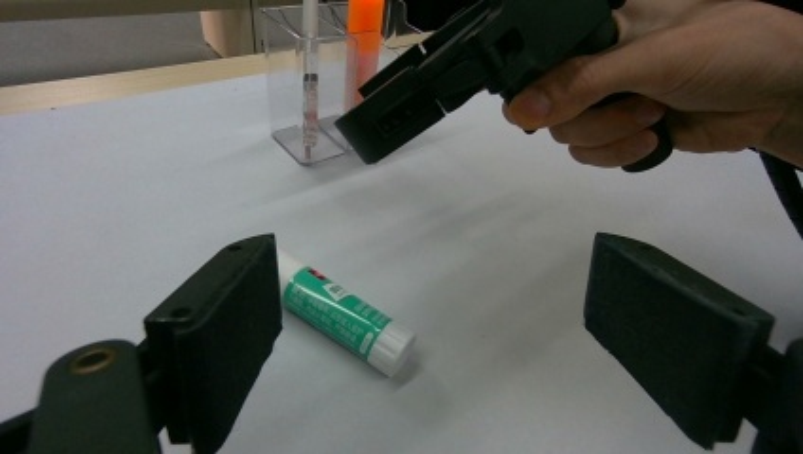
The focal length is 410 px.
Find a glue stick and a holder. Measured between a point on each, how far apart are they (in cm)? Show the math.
Glue stick: at (345, 316), depth ≈ 21.0 cm
Holder: at (309, 86), depth ≈ 28.5 cm
Gap across the image ≈ 14.8 cm
Depth gap = 28.5 − 21.0 = 7.5 cm
Straight-line distance = √(gap across the image² + depth gap²) = √(14.8² + 7.5²) = 16.6 cm
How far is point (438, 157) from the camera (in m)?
0.37
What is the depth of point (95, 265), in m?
0.23
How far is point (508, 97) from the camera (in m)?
0.16
